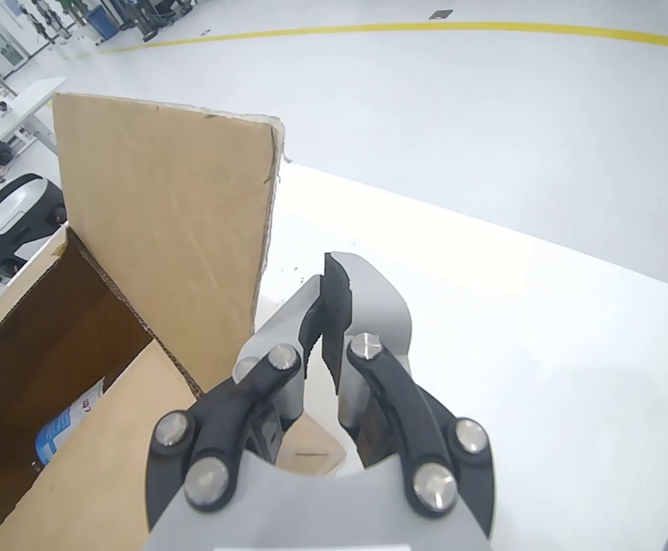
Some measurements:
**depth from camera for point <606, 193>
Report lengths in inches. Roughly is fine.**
37 inches or so.

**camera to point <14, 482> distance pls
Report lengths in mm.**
The depth is 254 millimeters.

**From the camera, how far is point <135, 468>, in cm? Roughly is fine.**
About 14 centimeters from the camera.

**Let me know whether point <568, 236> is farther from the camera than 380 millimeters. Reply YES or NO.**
YES

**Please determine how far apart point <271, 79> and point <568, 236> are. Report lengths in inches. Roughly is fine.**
81 inches

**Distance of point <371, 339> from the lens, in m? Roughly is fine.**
About 0.09 meters from the camera.

